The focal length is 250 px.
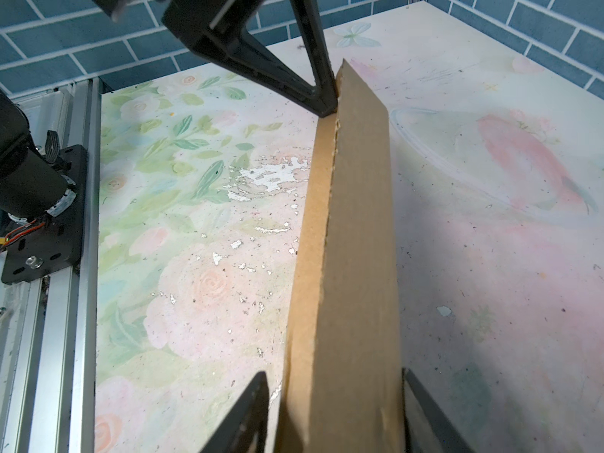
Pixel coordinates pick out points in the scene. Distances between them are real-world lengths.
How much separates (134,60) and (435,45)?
1.912 feet

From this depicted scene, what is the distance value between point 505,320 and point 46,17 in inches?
29.91

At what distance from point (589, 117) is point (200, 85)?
2.032 feet

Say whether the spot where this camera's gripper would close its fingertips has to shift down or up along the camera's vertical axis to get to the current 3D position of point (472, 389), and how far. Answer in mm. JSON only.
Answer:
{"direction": "down", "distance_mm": 69}

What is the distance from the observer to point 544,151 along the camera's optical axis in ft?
1.00

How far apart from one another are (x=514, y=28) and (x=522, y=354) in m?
0.57

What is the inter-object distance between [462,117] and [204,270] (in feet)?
1.32

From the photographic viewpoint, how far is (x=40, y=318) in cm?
28.7

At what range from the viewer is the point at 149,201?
0.35m

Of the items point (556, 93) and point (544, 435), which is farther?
point (556, 93)

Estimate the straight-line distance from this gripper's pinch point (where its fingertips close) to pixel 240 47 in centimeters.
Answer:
15.3

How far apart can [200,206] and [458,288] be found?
11.98 inches

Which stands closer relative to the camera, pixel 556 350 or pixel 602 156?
pixel 556 350

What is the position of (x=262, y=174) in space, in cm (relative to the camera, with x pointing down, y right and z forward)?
(-6.4, -4.9, 35.0)

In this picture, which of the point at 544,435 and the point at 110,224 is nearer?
the point at 544,435

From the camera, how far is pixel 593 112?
331 millimetres

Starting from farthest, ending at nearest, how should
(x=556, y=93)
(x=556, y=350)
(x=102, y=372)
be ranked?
(x=556, y=93), (x=102, y=372), (x=556, y=350)

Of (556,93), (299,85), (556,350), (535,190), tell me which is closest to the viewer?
(299,85)

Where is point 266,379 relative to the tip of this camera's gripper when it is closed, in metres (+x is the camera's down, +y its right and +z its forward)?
(-0.002, -0.022, 0.000)

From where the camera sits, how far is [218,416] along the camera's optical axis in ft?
0.69

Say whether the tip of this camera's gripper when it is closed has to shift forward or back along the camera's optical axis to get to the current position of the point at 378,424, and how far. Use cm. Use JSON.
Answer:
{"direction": "back", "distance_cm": 1.8}

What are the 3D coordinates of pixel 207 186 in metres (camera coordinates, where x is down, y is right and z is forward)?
(-0.048, -0.120, 0.352)

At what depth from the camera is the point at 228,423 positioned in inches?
2.77

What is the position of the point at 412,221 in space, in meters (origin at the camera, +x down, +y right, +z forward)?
(-0.005, 0.127, 0.279)

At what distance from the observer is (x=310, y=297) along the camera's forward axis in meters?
0.08

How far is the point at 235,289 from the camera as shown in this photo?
0.27 meters

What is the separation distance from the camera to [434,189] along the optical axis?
297mm
